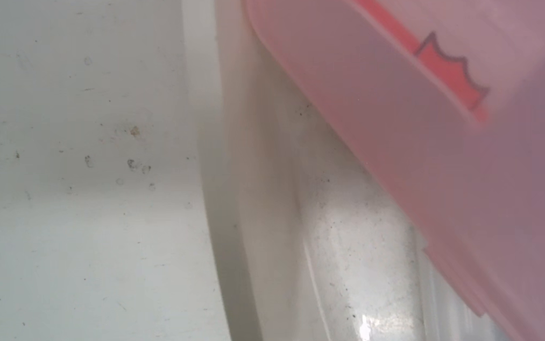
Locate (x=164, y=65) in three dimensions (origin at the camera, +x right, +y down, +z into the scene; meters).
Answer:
(-0.050, -0.045, 0.169)

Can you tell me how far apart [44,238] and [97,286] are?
0.114ft

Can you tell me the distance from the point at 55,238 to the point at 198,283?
0.246 feet

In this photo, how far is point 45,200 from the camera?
18.4 centimetres

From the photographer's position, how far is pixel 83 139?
0.584ft

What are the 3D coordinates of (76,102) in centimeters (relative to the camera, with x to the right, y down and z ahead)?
(-9.3, -3.1, 17.6)

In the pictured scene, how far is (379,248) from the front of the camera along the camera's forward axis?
0.165 metres

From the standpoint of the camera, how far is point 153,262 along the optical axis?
0.593ft

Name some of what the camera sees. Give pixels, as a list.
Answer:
- pink pencil case (529, 126)

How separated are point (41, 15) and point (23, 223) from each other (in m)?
0.095

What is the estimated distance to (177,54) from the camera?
16.8 centimetres

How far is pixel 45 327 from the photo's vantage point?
0.192 m

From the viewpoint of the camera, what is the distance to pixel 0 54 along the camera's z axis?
0.179 metres

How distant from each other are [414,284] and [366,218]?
0.036 metres

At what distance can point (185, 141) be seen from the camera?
0.564 ft
